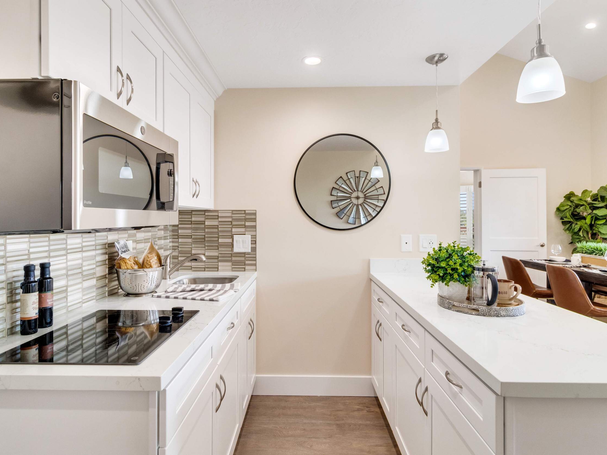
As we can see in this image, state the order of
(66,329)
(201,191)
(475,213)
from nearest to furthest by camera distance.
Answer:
(66,329)
(201,191)
(475,213)

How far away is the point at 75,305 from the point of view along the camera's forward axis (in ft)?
4.74

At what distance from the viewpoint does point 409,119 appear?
2.58 metres

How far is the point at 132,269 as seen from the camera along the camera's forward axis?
5.43 feet

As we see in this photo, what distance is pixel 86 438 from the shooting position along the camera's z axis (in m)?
0.87

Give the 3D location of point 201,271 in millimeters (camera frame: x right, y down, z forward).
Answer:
(-781, 339, 2561)

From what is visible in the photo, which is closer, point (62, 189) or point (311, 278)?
point (62, 189)

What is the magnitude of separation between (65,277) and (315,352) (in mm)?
1789

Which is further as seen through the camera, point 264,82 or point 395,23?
point 264,82

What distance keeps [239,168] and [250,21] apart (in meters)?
1.08

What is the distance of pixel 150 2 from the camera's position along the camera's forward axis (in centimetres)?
144

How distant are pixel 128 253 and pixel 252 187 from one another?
1.07m

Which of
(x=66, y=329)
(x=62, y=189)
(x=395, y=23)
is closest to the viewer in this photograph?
(x=62, y=189)

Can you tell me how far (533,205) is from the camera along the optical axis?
4696 millimetres

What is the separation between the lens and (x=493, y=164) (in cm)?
481

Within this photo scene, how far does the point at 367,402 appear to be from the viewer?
97.8 inches

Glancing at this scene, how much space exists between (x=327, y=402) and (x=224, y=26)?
251 cm

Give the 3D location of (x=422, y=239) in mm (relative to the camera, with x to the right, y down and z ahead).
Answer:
(904, 92, 2597)

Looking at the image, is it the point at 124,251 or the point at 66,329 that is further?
the point at 124,251

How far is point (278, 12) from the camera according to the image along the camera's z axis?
5.42 ft

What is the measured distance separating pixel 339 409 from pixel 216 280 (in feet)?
4.12

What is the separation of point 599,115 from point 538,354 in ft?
18.0

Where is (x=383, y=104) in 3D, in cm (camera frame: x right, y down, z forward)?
(61, -94, 259)
